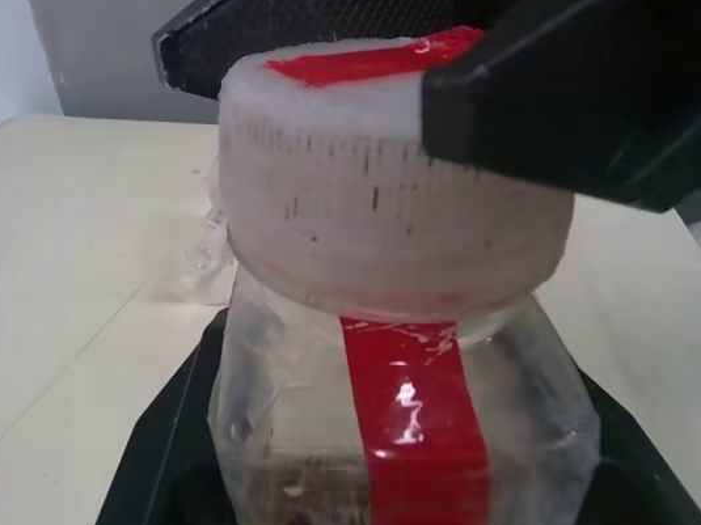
**Give me the depth of point column 281, row 22. Measure in centimeters.**
around 7.3 cm

**Give me the depth of point column 431, row 47. Measure in centimeters.**
around 6.4 cm

**Give me the depth of point column 211, row 397. Measure in centimeters.**
around 6.4 cm

**Give me the depth of point column 22, row 481. Measure in centimeters.**
around 24.7 cm

